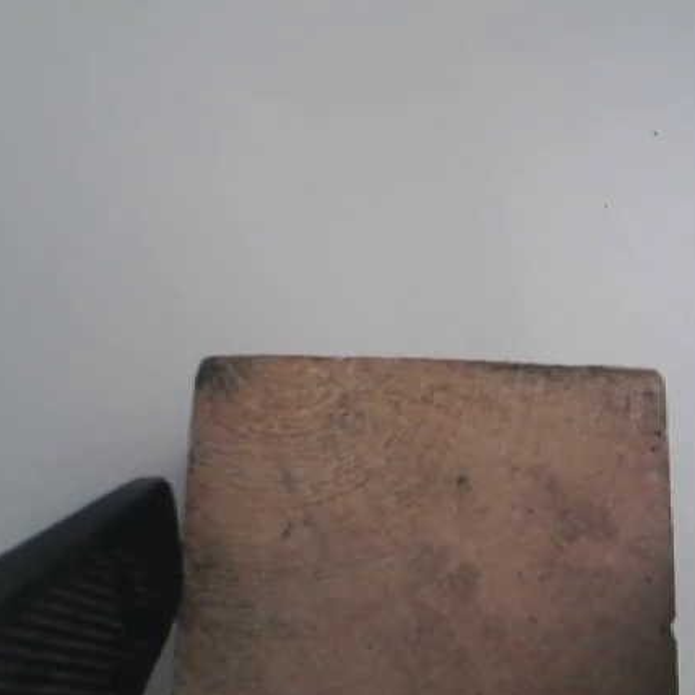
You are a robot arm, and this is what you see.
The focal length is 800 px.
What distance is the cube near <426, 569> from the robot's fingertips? 0.9 centimeters
